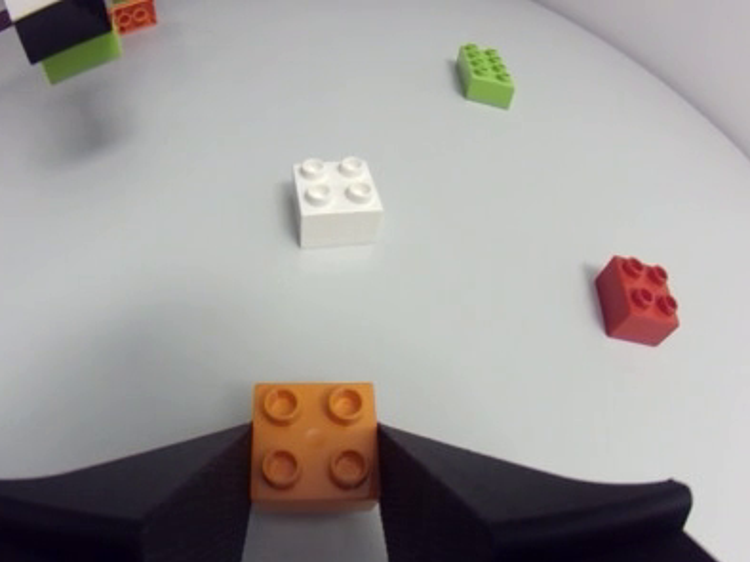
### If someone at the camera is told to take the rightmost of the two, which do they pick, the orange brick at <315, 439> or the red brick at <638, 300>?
The red brick

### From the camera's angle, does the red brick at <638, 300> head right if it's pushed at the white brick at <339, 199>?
No

